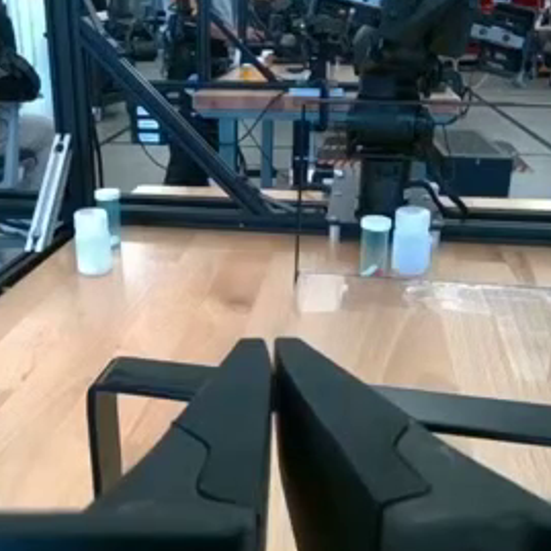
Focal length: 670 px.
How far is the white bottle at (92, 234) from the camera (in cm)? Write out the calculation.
Actual size: about 6.6 cm
Opposite edges: (91, 209), (95, 274)
Size in the image = sqrt((95 - 91)^2 + (274 - 209)^2) = 65 px
Depth = focal length * actual size / size in the image = 670 * 6.6 / 65 = 68.0 cm
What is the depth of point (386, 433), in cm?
7.3
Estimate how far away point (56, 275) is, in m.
0.657
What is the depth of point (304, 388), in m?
0.086
